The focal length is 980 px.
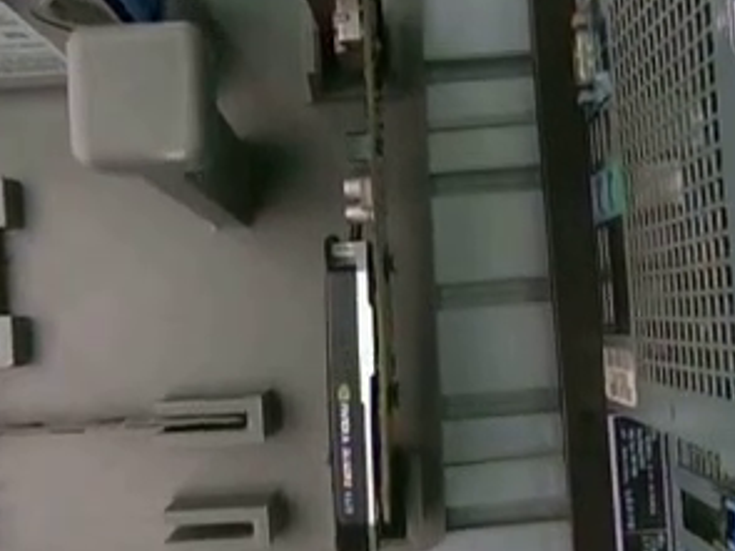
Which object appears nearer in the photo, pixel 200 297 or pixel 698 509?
pixel 698 509

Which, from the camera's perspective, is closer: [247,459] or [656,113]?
[656,113]

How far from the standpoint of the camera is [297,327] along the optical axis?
34.4 cm

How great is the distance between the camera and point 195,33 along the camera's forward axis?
20.9cm

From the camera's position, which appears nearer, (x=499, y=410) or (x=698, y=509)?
(x=698, y=509)

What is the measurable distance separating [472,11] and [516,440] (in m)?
0.153

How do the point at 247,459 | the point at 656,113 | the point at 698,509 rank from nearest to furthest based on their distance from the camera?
1. the point at 656,113
2. the point at 698,509
3. the point at 247,459

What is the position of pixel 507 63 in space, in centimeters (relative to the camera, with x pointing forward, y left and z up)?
(35.3, -5.0, 7.5)

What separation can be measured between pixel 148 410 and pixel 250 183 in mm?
87

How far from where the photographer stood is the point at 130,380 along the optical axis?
34.4cm

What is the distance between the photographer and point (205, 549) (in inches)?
12.76

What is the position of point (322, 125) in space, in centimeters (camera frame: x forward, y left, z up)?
(34.7, 1.5, 5.1)

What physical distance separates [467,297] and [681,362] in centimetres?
11.4

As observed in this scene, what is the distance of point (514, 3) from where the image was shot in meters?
0.354

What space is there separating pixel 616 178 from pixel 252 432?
5.54 inches

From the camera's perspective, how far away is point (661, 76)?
24.9cm

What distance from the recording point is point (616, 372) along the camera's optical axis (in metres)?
0.315

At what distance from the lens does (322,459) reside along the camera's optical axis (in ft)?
1.121

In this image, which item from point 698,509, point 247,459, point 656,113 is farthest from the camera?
point 247,459

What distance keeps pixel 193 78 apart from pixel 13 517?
20.5cm

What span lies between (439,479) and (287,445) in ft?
0.180

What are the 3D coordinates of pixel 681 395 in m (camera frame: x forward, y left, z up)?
(0.248, -0.081, -0.031)

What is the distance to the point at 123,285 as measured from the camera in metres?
0.346
